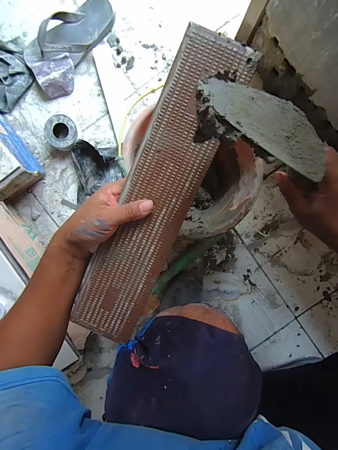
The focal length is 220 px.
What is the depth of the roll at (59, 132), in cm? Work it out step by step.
Edges: (60, 114), (60, 150)
Real size ≈ 9.7 cm
Apparent size = 150 - 114 = 36 px
Depth = focal length × real size / apparent size = 220 × 9.7 / 36 = 59.3 cm
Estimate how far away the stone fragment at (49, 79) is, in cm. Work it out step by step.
Edges: (35, 79), (74, 68)
Real size ≈ 10.6 cm
Apparent size = √((74 - 35)² + (79 - 68)²) = 41 px
Depth = focal length × real size / apparent size = 220 × 10.6 / 41 = 56.9 cm
